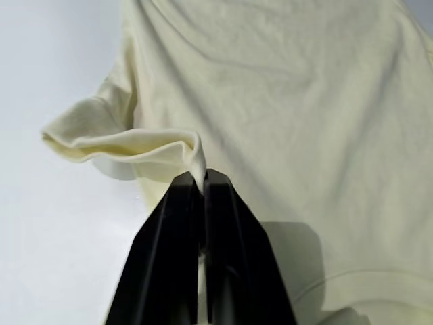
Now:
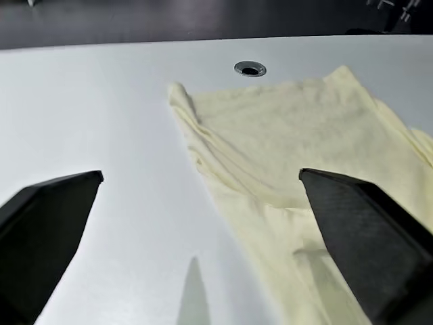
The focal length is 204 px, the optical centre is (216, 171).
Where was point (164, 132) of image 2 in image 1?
[106, 11]
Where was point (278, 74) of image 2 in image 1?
out of view
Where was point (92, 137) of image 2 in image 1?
[15, 29]
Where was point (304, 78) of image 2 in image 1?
out of view
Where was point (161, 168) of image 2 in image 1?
[109, 57]
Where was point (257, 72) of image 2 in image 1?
out of view
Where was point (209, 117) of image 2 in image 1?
out of view
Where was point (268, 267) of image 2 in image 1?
[243, 154]
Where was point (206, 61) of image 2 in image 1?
out of view
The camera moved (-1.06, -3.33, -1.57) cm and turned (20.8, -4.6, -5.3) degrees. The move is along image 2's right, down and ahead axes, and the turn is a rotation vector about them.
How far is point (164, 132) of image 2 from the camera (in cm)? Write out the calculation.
Same point in image 1: (106, 11)
Lens distortion: small
Corrected for the turn = (106, 11) rotated by (-20.8, 4.6, 5.3) degrees = (153, 104)
Shift in y = 104 - 132 = -28 px
Pixels from centre = 104 - 171 = -67 px
Depth = (focal length × move down - pixels from centre × move ahead) / shift = (204 × (-3.33) - (-67) × (-1.57)) / (-28) = (-679.32 - 105.19) / (-28) = -784.51 / (-28) = 28.0 cm
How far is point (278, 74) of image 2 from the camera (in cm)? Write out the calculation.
Same point in image 1: out of view, so can't triangulate
Estimated depth ≈ 39.5 cm
